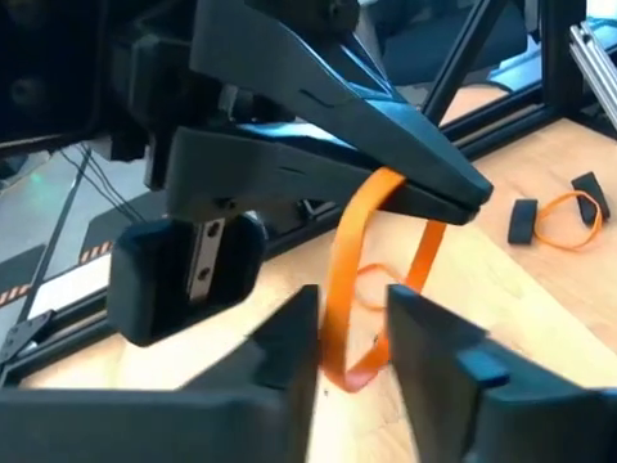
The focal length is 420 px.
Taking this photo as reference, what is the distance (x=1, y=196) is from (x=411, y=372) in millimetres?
4840

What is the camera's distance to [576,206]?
39.2 cm

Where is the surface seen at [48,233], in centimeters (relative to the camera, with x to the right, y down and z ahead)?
(-181.0, 1.4, 292.6)

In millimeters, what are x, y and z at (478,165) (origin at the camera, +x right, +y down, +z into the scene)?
(204, -79, 492)

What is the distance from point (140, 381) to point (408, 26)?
1.726m

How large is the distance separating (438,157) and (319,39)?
58 millimetres

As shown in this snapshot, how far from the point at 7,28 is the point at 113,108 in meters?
0.032

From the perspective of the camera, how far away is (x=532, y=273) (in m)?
0.355

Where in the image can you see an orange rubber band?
[354,257]

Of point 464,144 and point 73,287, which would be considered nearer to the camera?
point 464,144

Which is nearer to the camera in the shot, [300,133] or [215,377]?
[215,377]

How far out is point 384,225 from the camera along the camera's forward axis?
0.473 metres

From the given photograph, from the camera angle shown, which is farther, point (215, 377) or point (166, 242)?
point (166, 242)

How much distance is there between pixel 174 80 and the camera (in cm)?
11.9

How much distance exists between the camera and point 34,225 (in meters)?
3.123

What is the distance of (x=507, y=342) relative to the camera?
319 millimetres

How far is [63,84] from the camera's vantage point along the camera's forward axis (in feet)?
0.381

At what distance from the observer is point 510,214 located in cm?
41.6
